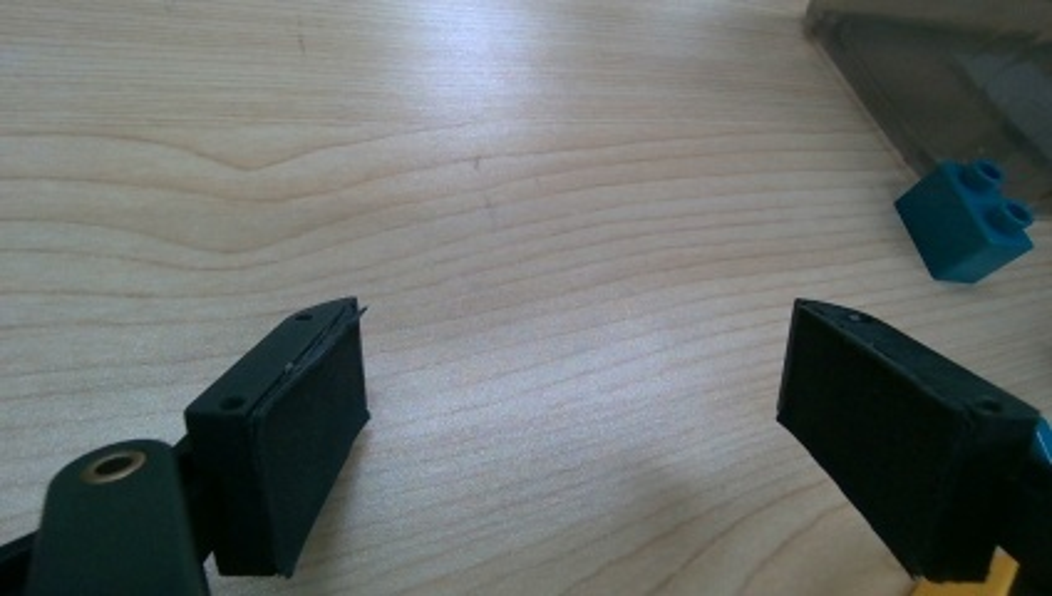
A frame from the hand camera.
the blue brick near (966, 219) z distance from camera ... 15.4 cm
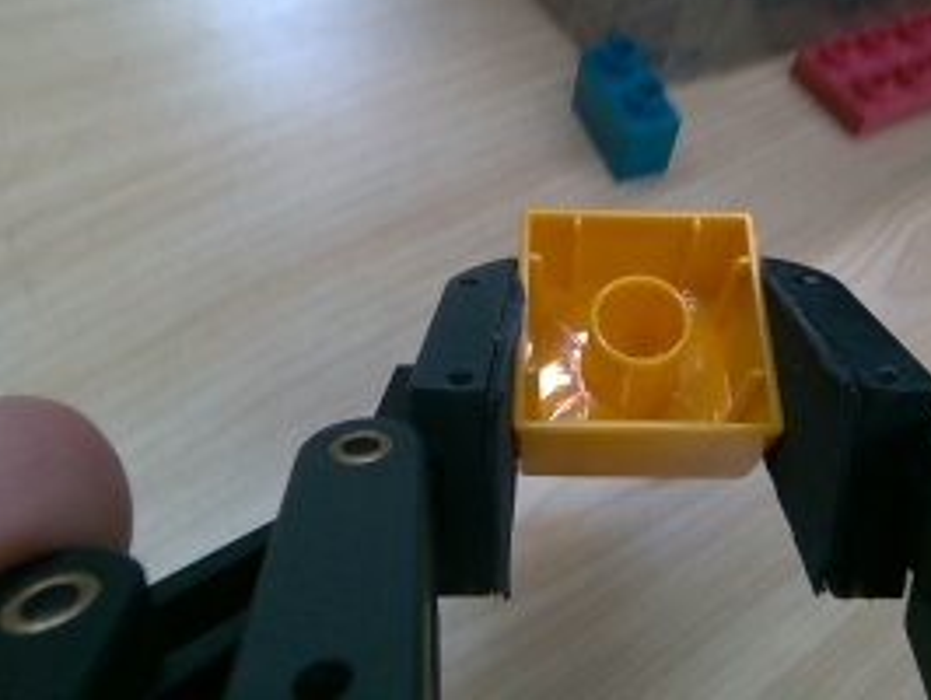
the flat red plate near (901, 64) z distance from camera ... 22.6 cm
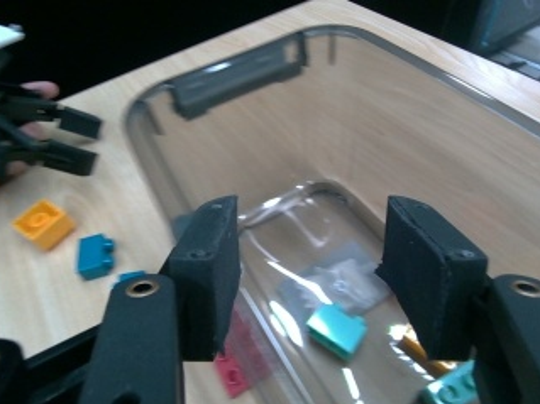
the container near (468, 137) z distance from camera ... 20.1 cm
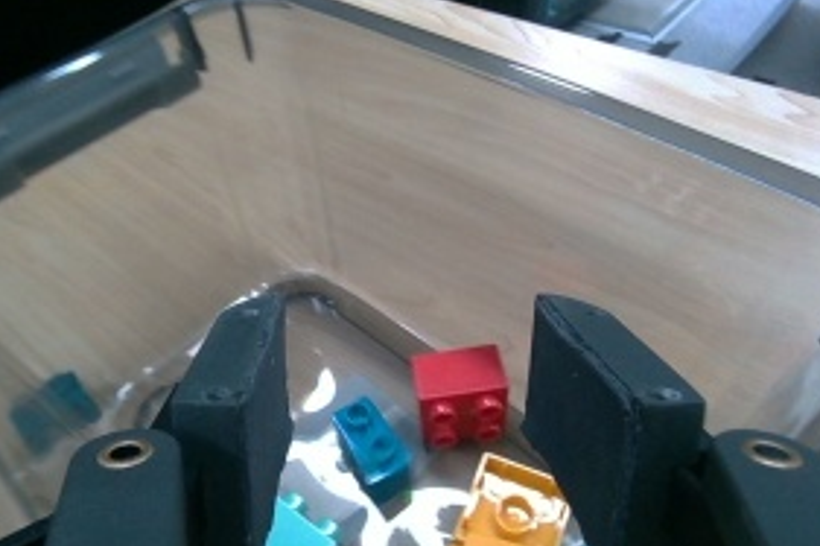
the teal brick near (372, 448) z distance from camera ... 21.9 cm
